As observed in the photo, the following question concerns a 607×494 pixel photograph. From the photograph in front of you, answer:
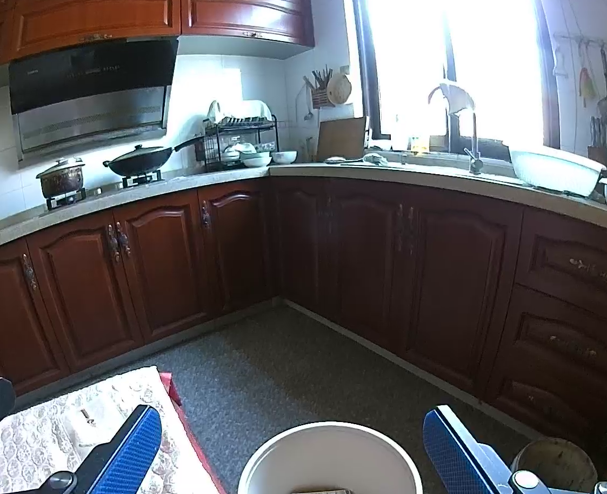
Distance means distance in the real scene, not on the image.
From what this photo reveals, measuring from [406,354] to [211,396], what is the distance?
0.801 meters

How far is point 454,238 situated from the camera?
99.2 cm

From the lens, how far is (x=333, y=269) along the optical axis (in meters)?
1.495

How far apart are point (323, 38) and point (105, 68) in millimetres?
1332

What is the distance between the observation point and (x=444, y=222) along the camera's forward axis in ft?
3.319

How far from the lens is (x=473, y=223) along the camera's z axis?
36.48 inches

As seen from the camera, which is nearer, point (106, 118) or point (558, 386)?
point (558, 386)

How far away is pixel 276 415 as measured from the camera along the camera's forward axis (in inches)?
42.69

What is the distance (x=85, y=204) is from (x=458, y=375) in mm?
1595

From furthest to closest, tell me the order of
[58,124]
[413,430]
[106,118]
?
[106,118]
[58,124]
[413,430]

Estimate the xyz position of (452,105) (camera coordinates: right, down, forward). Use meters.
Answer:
(0.612, -0.618, 1.213)

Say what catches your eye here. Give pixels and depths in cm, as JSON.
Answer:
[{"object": "floor", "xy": [285, 366], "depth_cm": 136.4}, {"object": "white bin", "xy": [329, 456], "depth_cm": 49.8}, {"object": "wok", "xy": [141, 158], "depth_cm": 145.5}]

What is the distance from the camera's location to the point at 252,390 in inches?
47.91

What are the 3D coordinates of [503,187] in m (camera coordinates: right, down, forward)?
(0.553, -0.193, 0.809)

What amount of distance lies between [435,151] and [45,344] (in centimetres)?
206.9

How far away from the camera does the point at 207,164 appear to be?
1994mm

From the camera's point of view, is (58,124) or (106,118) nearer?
(58,124)

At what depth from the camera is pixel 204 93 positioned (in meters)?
1.938
